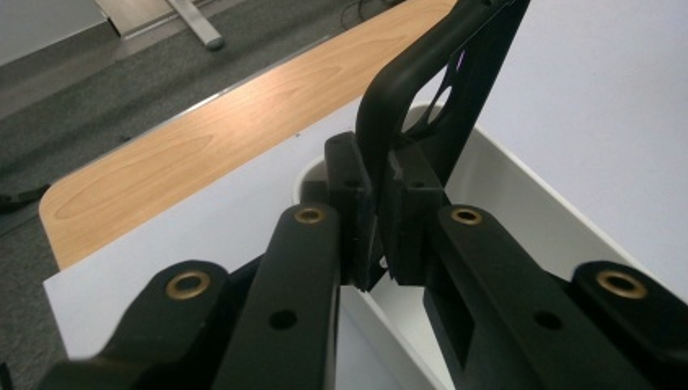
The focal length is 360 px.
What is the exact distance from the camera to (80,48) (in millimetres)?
1379

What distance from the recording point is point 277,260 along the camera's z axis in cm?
6.8

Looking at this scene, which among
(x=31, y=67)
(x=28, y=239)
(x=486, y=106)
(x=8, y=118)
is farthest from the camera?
(x=31, y=67)

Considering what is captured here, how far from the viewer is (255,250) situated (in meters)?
0.240

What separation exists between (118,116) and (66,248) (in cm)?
117.5

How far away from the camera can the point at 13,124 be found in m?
1.222

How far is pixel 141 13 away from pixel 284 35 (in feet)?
2.139

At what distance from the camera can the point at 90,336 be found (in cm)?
21.5

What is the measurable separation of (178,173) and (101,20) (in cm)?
148.9

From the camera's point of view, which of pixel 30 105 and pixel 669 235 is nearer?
pixel 669 235

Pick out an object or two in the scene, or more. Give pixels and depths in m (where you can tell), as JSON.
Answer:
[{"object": "bin", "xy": [522, 201], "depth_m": 0.170}, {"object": "thin case", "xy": [455, 82]}]

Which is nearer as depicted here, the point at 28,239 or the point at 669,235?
the point at 669,235

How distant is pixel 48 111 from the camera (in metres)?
1.253

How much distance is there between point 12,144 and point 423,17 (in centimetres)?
143.7

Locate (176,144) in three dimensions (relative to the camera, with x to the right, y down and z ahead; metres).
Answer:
(-0.149, -0.045, 0.315)

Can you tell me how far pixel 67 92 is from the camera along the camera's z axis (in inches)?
51.15

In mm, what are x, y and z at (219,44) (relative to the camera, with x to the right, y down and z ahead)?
(-491, -592, 1388)

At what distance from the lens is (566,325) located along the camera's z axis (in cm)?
5.3
